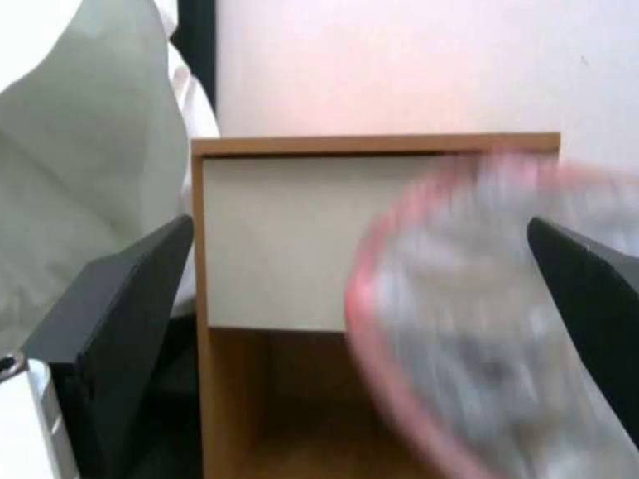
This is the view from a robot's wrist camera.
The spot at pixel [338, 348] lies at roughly 78.4 cm from the camera.
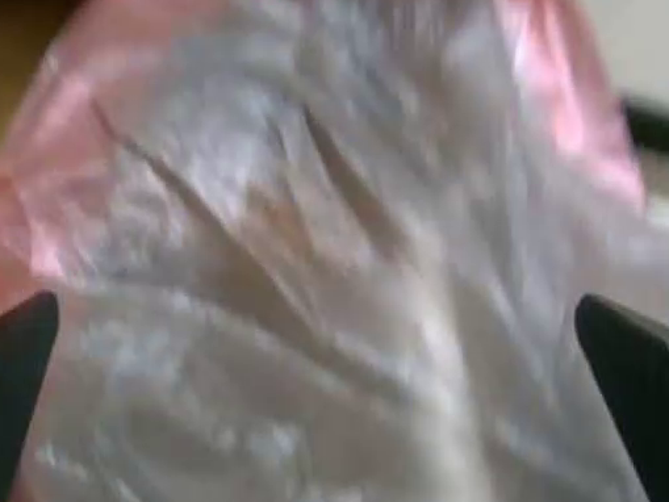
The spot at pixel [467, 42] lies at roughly 20.0 cm from the camera.
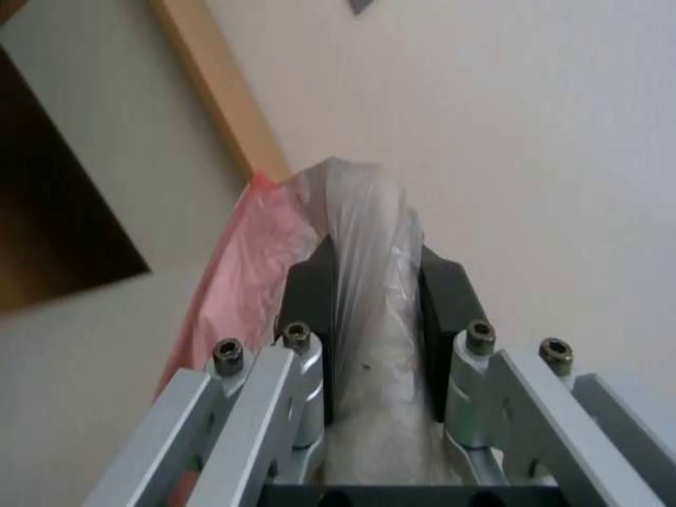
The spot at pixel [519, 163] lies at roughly 77.6 cm from the camera.
